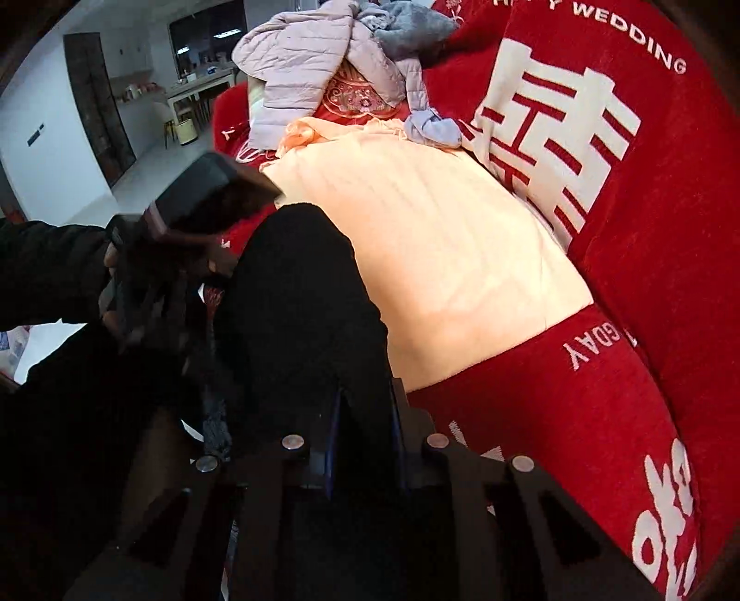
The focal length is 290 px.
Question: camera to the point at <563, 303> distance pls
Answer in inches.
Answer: about 11.3 in

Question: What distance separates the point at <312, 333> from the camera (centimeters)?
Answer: about 13.2 cm

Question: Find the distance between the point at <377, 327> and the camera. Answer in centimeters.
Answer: about 13.1 cm

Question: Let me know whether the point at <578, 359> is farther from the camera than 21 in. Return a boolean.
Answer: false

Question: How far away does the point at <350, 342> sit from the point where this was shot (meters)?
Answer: about 0.126 m

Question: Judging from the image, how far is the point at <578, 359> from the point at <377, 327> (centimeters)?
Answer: about 25.6 cm

